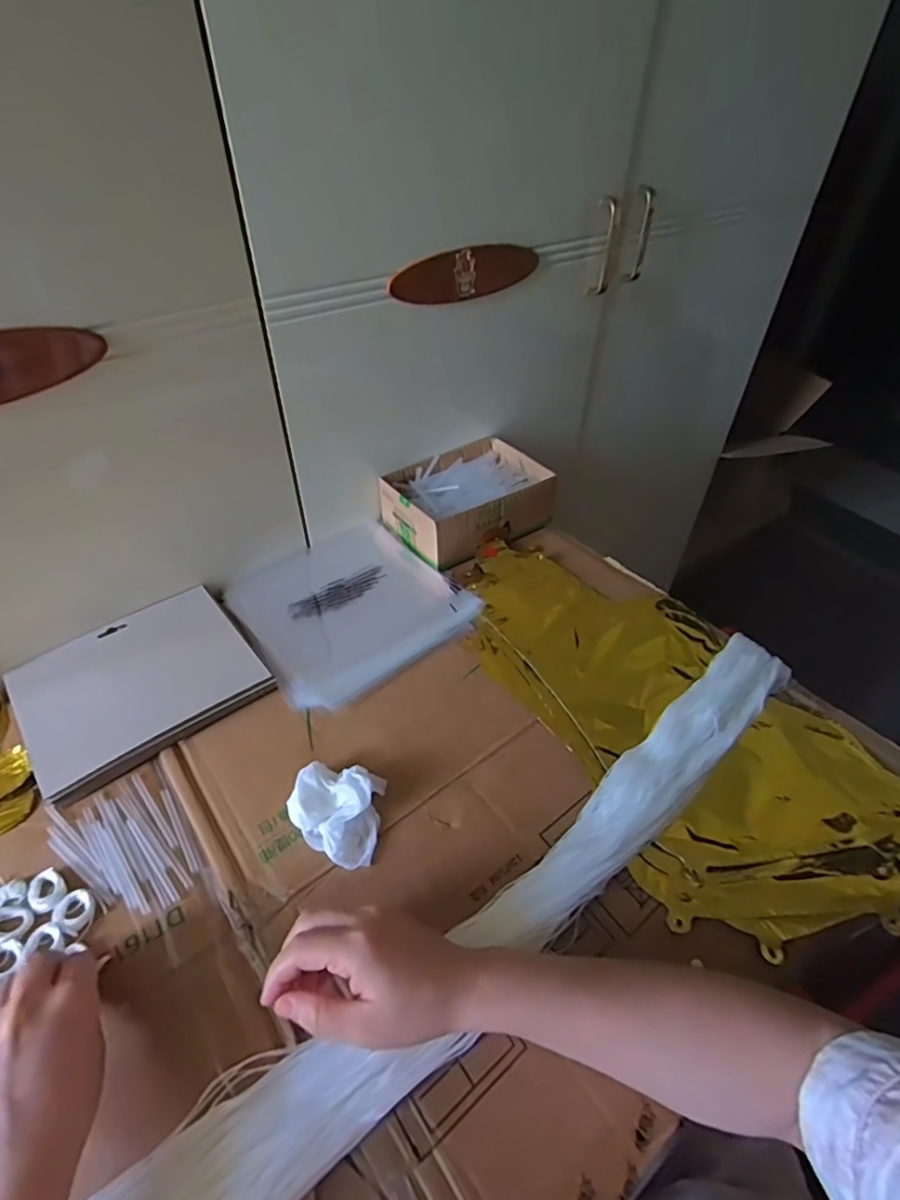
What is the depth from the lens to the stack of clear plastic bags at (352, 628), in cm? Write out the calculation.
Edges: (292, 706), (472, 593)
Real size across the view: about 23.3 cm
Size in the image = sqrt((472 - 292)^2 + (706 - 593)^2) = 213 px
Focal length: about 570 px
Depth = focal length * real size / size in the image = 570 * 23.3 / 213 = 62.4 cm
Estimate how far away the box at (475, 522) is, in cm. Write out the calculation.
Edges: (389, 531), (548, 468)
Real size across the view: about 21.3 cm
Size in the image = sqrt((548 - 389)^2 + (531 - 468)^2) = 171 px
Depth = focal length * real size / size in the image = 570 * 21.3 / 171 = 71.0 cm
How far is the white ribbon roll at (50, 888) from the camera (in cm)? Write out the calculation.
Edges: (61, 875), (30, 907)
Real size across the view: about 3.2 cm
Size in the image = sqrt((61 - 30)^2 + (907 - 875)^2) = 45 px
Depth = focal length * real size / size in the image = 570 * 3.2 / 45 = 40.5 cm
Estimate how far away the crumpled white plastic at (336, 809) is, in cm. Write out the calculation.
Edges: (352, 766), (352, 870)
Real size across the view: about 8.0 cm
Size in the image = 870 - 766 = 104 px
Depth = focal length * real size / size in the image = 570 * 8.0 / 104 = 43.8 cm
